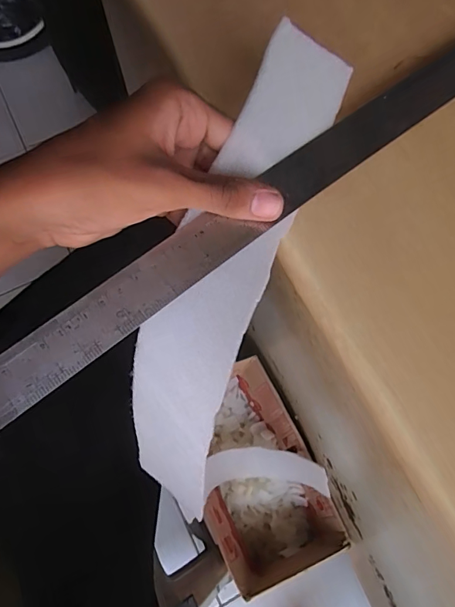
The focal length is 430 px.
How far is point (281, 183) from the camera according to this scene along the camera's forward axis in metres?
0.233

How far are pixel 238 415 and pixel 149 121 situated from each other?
62.4 centimetres

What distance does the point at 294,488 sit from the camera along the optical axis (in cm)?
68.4

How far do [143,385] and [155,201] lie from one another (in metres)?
0.102

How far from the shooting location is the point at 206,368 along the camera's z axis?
215 millimetres

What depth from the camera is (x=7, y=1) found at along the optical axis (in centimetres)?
126.5

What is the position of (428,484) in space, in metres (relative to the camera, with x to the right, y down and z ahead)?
(0.091, 0.081, 0.196)

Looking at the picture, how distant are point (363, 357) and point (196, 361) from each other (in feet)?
0.273

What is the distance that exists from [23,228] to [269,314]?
46.9 cm

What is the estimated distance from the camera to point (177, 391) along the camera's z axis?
227mm

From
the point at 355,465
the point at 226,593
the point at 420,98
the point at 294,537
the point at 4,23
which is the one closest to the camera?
the point at 420,98

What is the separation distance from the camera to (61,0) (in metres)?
1.304

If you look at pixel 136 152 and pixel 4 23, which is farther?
pixel 4 23

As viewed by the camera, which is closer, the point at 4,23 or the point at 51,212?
the point at 51,212

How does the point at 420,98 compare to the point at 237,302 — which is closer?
the point at 237,302

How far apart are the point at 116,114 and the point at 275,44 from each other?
0.093 m

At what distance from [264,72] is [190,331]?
0.450ft

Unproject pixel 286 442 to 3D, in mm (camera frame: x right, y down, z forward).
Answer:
(94, 222, 696)

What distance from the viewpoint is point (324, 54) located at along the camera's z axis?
0.238 metres

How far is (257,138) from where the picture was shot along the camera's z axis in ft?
0.747

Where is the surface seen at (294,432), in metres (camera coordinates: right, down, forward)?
(0.104, 0.201, 0.676)

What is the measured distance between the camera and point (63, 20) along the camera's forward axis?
1.366m

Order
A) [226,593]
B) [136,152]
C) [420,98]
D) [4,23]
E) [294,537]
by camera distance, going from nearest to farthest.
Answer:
[136,152], [420,98], [294,537], [226,593], [4,23]
